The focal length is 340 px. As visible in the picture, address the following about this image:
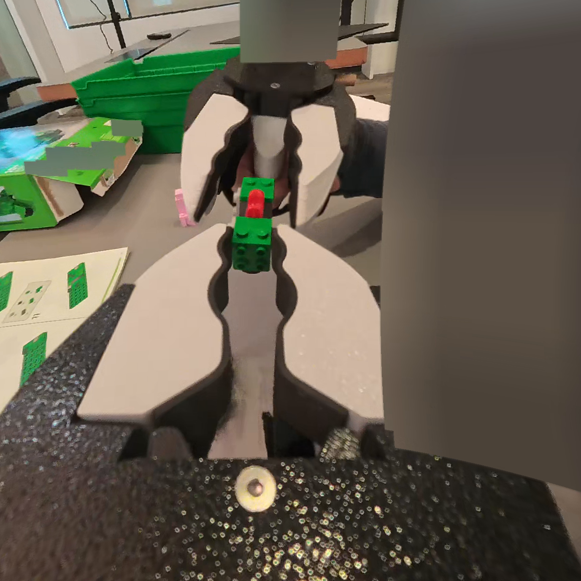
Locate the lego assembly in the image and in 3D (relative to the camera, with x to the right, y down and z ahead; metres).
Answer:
(252, 228), at (-0.017, -0.026, 0.139)

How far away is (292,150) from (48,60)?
462.4 cm

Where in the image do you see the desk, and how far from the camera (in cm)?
(342, 241), 35.7 cm

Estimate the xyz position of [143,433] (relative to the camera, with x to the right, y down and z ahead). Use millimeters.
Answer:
(-27, 26, 63)

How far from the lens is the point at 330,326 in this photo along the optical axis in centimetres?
8.5

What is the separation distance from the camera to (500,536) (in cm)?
5.6

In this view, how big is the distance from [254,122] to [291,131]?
4.5 centimetres

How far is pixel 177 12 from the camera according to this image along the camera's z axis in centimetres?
312.1

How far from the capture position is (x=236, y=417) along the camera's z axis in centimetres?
22.9

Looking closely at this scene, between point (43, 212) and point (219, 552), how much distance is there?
470mm

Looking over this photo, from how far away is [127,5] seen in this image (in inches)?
119.67

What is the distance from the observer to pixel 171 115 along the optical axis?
50.3 cm

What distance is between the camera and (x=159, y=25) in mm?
3161

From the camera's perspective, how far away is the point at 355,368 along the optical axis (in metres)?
0.08

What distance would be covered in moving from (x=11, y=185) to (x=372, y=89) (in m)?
3.29

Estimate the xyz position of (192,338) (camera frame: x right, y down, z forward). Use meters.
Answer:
(-0.023, 0.011, 0.078)
